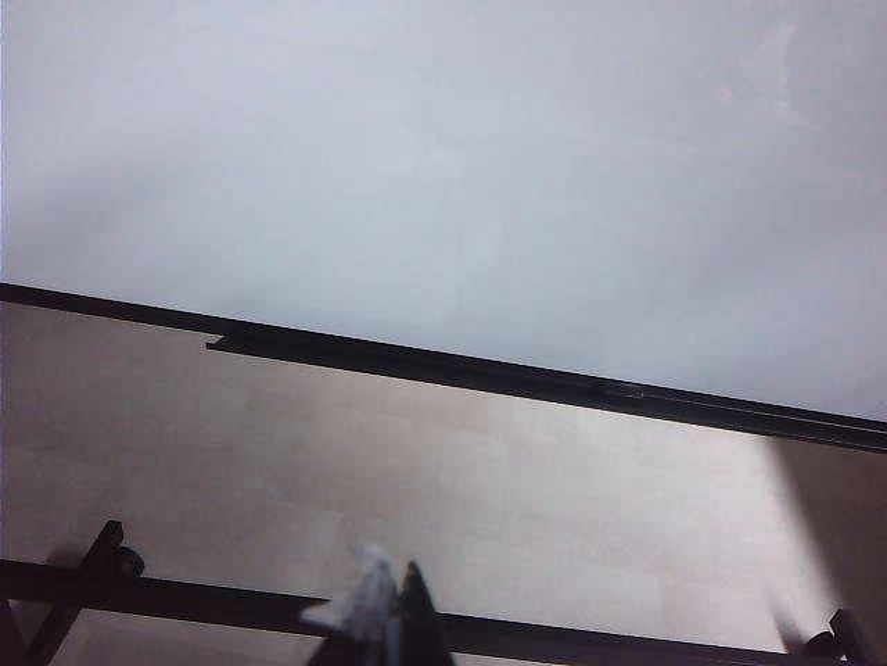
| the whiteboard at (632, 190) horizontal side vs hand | Right |
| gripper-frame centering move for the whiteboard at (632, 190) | Right: 129mm, down: 46mm |
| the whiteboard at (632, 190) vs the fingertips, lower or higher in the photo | Higher |
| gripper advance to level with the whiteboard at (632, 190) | 369mm |
